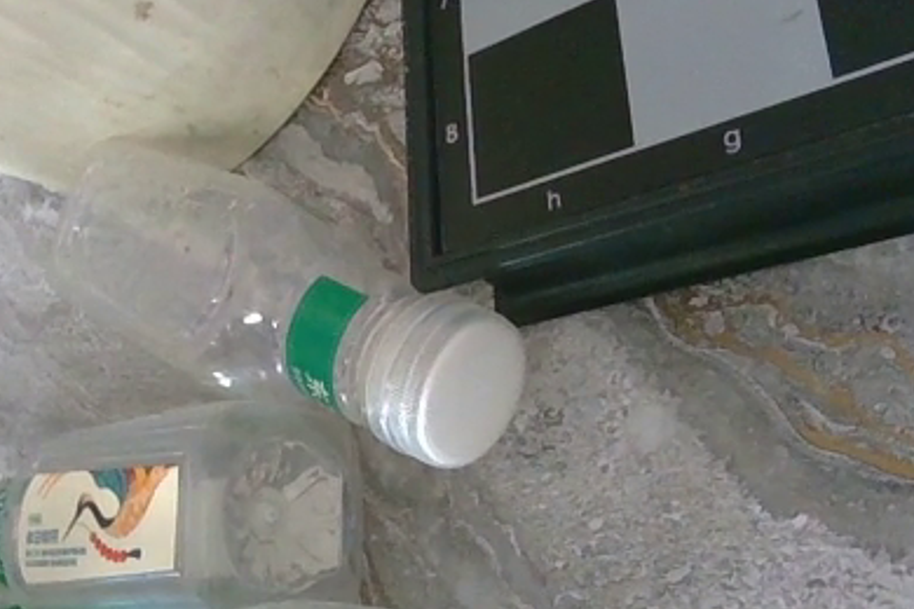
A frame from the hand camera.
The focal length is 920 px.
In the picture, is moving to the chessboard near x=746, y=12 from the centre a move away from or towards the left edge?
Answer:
away from
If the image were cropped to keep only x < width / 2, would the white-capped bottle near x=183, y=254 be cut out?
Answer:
no
